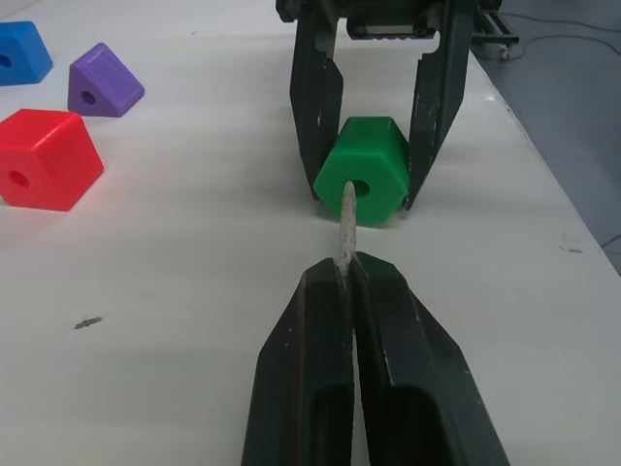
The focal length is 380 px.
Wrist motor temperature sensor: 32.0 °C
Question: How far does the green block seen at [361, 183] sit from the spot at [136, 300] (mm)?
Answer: 84mm

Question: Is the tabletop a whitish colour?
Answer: Yes, it is

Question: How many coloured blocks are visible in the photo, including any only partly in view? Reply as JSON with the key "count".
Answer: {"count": 4}

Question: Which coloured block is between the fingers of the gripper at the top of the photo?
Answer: The green block

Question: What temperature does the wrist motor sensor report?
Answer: 32.0 °C

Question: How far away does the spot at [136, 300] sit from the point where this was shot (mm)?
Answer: 121mm

